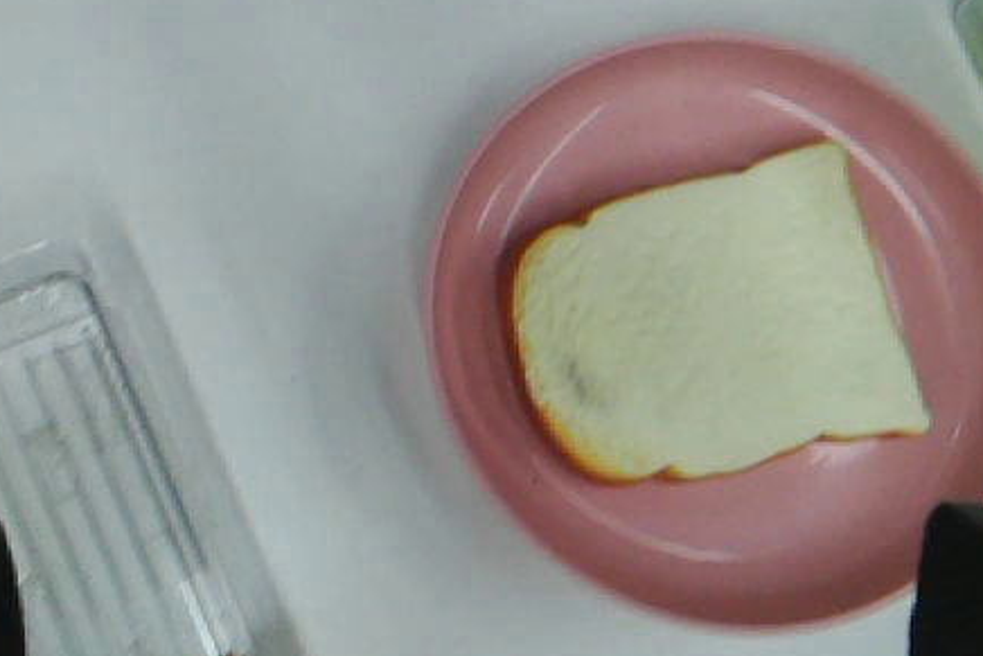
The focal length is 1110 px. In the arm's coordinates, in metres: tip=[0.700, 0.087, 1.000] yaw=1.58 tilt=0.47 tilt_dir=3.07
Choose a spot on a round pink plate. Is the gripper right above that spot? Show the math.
Round pink plate: at (810, 537)
Spot straight below the gripper: (416, 472)
Error right in the picture ≈ 0.137 m
Error up in the picture ≈ -0.019 m
Picture right, in the arm's axes = (cos(yaw), sin(yaw)) = (cos(1.58), sin(1.58)) = (-0.009, 1.000)
Picture up, in the arm's axes = (-sin(yaw), cos(yaw)) = (-1.000, -0.009)
Move = error right * picture right + error up * picture up = 0.137 * (-0.009, 1.000) + (-0.019) * (-1.000, -0.009) = (0.018, 0.137) m
New position = tip + move = (0.700, 0.087) + (0.018, 0.137) = (0.718, 0.224) m
Distance to move = sqrt(0.018^2 + 0.137^2) = 0.138 m
Lined up (within 0.02 m)? 0.138 >= 0.02, so no
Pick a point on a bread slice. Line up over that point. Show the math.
Bread slice: at (704, 325)
Spot straight below the gripper: (416, 472)
Error right in the picture ≈ 0.096 m
Error up in the picture ≈ 0.052 m
Picture right, in the arm's axes = (cos(yaw), sin(yaw)) = (cos(1.58), sin(1.58)) = (-0.009, 1.000)
Picture up, in the arm's axes = (-sin(yaw), cos(yaw)) = (-1.000, -0.009)
Move = error right * picture right + error up * picture up = 0.096 * (-0.009, 1.000) + 0.052 * (-1.000, -0.009) = (-0.053, 0.096) m
New position = tip + move = (0.700, 0.087) + (-0.053, 0.096) = (0.647, 0.183) m
Distance to move = sqrt((-0.053)^2 + 0.096^2) = 0.110 m
Lined up to begin with (within 0.02 m)? 0.110 >= 0.02, so no
